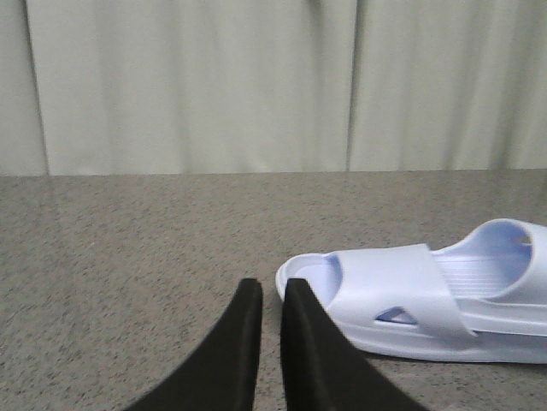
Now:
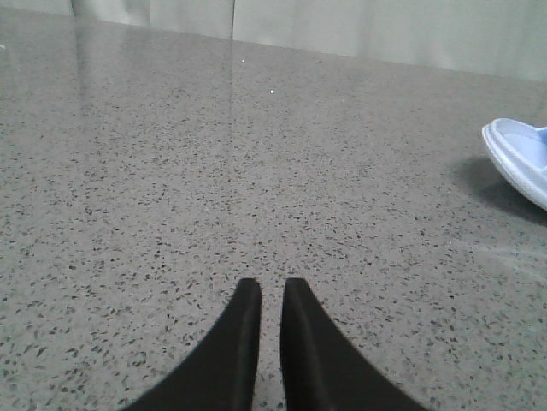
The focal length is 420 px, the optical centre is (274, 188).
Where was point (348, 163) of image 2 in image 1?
[168, 326]
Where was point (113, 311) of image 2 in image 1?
out of view
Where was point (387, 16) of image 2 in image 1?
[201, 136]
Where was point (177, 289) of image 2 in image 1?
out of view
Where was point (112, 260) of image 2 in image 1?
out of view
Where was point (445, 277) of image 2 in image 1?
out of view
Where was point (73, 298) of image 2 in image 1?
out of view
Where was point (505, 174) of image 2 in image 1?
hidden
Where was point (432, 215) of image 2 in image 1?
hidden
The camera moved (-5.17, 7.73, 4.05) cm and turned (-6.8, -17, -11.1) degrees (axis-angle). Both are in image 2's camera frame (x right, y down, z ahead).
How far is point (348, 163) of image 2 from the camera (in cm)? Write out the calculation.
In image 1: (168, 326)
Lens distortion: small
Without the rotation = (168, 326) rotated by (6.8, 17, 11.1) degrees = (277, 259)
Shift in y = 259 − 163 = 96 px
Pixels from centre = 259 − 188 = 71 px
Depth = (focal length × move down − pixels from centre × move ahead) / shift = (420 × 7.73 − 71 × 4.05) / 96 = (3246.6 − 287.55) / 96 = 2959.05 / 96 = 30.8 cm
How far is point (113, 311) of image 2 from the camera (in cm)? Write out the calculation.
In image 1: out of view, so can't triangulate
Depth ≈ 17.8 cm
